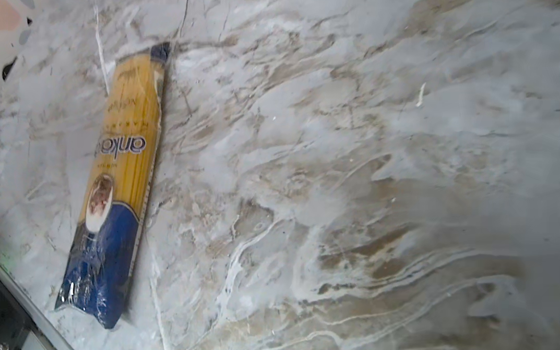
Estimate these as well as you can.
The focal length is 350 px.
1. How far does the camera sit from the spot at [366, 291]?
252 millimeters
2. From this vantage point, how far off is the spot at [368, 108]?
295 millimeters
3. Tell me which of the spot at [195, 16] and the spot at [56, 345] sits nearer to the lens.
the spot at [56, 345]
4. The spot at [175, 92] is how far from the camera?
368 millimeters
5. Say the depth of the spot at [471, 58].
284 millimeters
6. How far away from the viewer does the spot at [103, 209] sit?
309 millimeters
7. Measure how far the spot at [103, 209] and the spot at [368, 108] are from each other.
247 millimeters
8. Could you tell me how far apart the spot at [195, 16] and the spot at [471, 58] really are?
272 millimeters
